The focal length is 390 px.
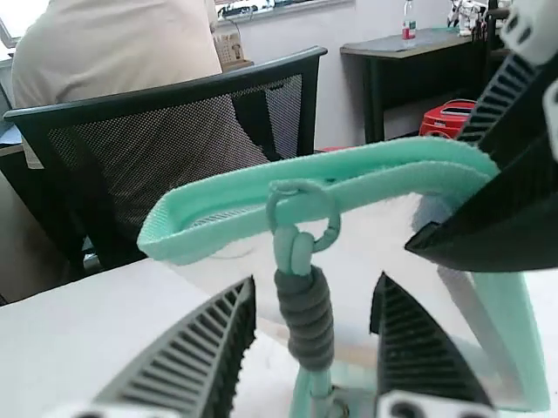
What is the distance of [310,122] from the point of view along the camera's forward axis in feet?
2.547

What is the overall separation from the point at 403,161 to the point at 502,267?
0.138 ft

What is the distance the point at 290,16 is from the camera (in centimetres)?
217.8

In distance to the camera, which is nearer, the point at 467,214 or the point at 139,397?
the point at 139,397

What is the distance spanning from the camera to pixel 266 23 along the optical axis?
7.039ft

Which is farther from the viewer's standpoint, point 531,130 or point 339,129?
point 339,129

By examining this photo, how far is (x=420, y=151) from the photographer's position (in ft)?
0.395

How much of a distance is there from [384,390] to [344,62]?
8.271ft

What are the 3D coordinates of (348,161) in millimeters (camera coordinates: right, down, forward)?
(21, -14, 123)

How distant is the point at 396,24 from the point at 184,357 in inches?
103.32

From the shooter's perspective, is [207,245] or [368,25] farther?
[368,25]

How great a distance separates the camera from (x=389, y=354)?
0.315 feet

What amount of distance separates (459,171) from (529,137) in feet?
0.120

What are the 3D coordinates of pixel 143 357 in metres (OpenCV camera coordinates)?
(-0.031, 0.034, 0.090)

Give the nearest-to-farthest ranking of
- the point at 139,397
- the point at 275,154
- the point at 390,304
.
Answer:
the point at 139,397 → the point at 390,304 → the point at 275,154

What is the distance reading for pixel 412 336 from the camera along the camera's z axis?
0.333ft

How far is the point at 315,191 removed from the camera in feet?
0.384

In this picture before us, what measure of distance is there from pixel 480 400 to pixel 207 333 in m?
0.063

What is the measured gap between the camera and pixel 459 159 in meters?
0.121

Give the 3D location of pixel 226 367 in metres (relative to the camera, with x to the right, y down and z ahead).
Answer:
(-0.013, 0.039, 0.096)

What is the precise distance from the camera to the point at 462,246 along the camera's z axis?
0.119 metres

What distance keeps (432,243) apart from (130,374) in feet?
0.326

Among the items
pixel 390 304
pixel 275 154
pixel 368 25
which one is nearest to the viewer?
pixel 390 304
